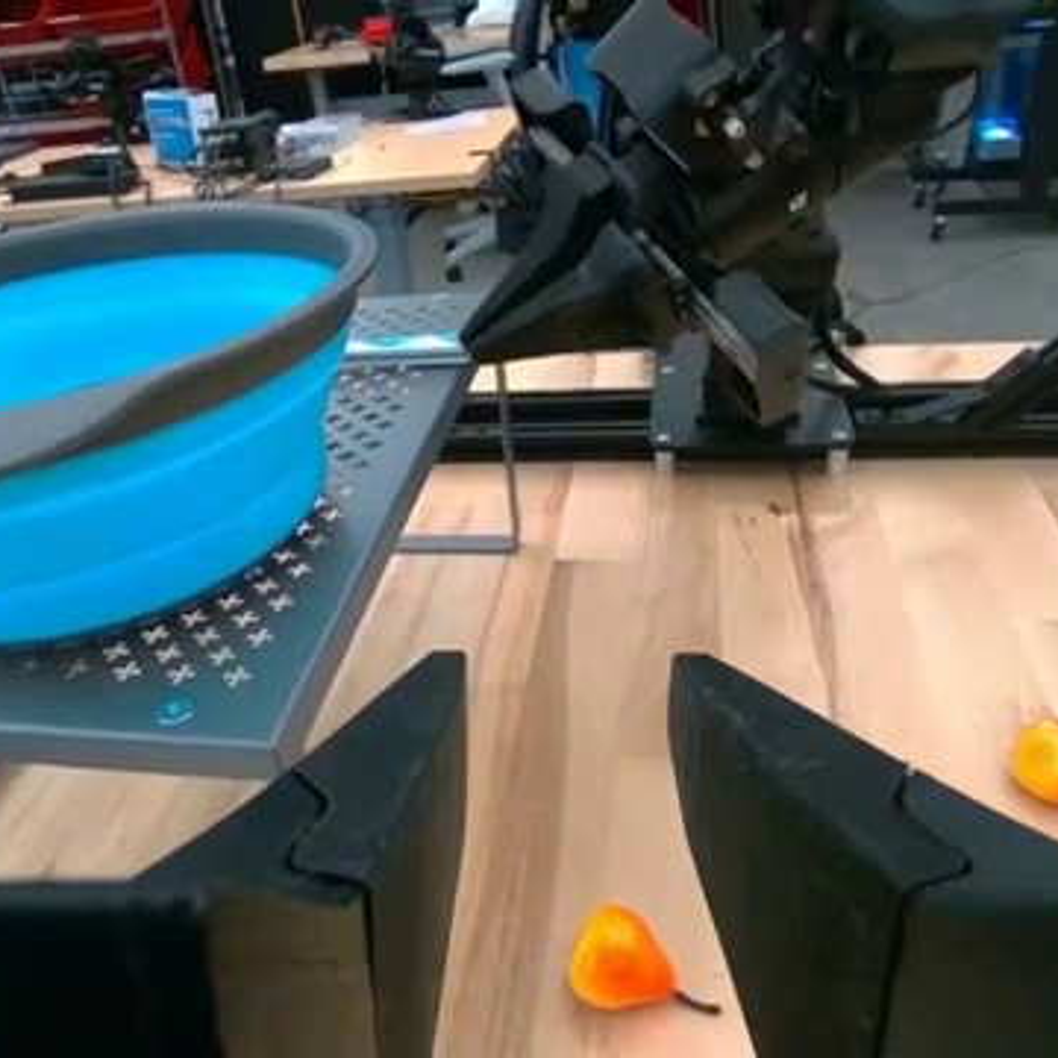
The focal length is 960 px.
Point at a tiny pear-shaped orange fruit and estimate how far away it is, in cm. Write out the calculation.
Location: (618, 965)
Edges: (571, 958), (668, 958)
Apparent size = 668 - 571 = 97 px
True size ≈ 3.2 cm
Distance = focal length · true size / apparent size = 960 · 3.2 / 97 = 31.7 cm
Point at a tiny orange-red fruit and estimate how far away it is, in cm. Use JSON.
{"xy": [1056, 762], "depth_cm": 36.1}
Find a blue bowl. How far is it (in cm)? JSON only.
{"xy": [24, 424], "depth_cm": 18.7}
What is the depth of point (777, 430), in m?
0.606
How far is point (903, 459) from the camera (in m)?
0.603
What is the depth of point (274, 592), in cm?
27.6
